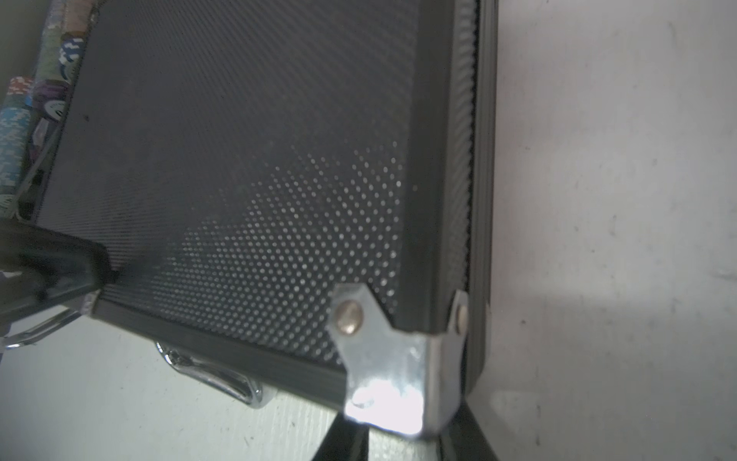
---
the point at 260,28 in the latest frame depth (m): 0.09
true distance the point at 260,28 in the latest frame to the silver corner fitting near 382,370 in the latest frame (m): 0.11
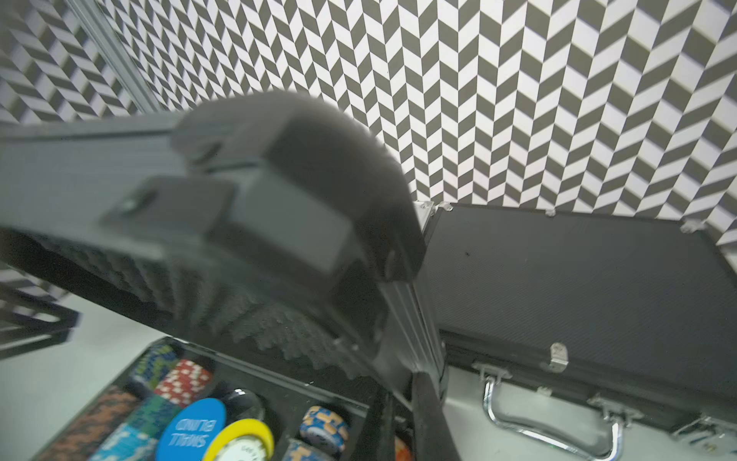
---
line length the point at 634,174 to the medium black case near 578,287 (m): 0.20
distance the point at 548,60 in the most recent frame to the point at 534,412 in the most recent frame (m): 0.36
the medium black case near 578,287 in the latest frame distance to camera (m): 0.26
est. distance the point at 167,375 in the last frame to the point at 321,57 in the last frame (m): 0.44
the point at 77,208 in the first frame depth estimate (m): 0.15
